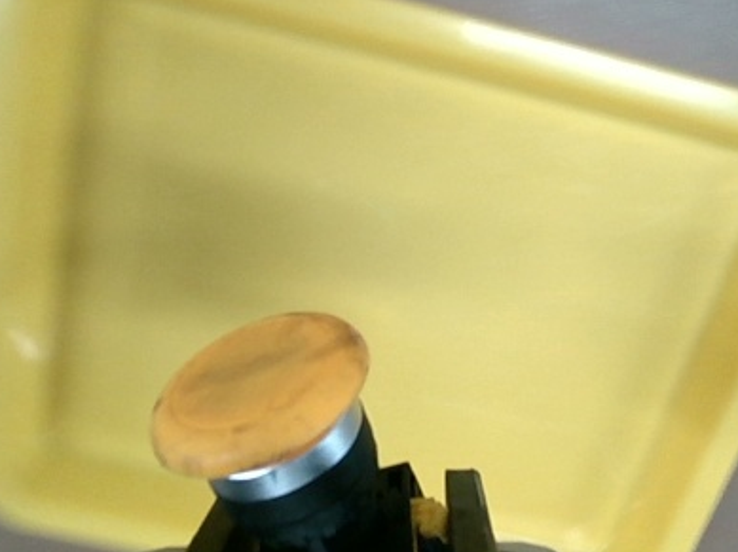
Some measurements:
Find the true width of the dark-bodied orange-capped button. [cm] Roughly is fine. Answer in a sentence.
It measures about 4 cm.
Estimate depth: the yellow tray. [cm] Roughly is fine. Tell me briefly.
32 cm from the camera.
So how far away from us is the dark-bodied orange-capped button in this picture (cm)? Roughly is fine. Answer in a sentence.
That's 12 cm.
